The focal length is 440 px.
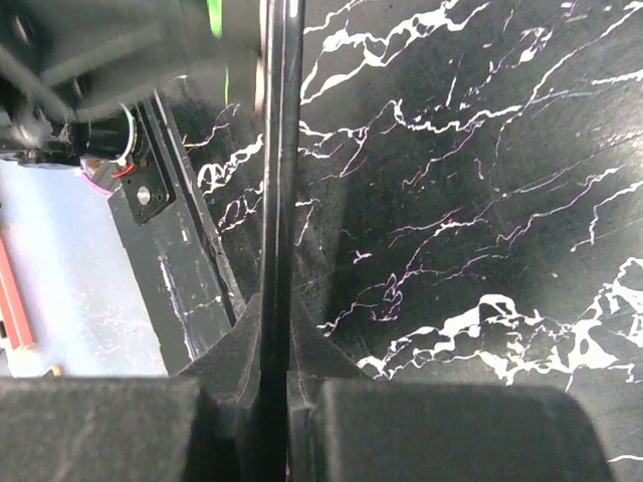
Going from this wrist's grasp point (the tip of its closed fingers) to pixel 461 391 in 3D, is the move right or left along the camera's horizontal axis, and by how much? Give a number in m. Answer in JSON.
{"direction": "right", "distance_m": 0.033}

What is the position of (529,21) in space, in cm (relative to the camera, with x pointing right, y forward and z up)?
(11.8, 25.9, 12.5)

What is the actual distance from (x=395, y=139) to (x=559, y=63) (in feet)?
0.332

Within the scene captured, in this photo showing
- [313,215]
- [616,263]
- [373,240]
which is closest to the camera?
[616,263]

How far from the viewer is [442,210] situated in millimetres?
296

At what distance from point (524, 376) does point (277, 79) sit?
0.270 meters

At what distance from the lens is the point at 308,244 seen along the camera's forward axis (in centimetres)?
35.6

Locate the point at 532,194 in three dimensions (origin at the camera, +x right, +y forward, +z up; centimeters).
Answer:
(12.3, 26.8, 2.7)

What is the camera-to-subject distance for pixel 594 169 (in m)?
0.251

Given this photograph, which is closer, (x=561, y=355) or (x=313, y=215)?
(x=561, y=355)

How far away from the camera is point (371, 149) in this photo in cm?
31.9

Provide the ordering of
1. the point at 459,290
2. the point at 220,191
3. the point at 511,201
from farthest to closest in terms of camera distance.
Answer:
1. the point at 220,191
2. the point at 459,290
3. the point at 511,201

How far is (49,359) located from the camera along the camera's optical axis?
645 millimetres

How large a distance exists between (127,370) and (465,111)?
479 millimetres

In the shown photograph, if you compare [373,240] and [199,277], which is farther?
[199,277]

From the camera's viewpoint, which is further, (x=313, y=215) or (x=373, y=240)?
(x=313, y=215)

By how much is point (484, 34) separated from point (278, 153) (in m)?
0.248

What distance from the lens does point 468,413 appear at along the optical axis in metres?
0.034

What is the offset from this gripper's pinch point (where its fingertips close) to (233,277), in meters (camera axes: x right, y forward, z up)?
(-0.063, 0.265, -0.016)

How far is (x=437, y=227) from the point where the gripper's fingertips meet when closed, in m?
0.183

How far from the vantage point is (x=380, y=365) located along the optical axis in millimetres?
333

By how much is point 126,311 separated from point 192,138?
237 mm

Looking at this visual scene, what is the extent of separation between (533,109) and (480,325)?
135 mm

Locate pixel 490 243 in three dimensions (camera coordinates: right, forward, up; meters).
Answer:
(0.105, 0.283, -0.002)

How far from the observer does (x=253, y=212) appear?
0.385 m

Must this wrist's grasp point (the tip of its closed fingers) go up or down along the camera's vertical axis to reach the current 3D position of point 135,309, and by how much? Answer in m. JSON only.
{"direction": "down", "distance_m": 0.063}

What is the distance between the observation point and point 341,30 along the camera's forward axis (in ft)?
1.054
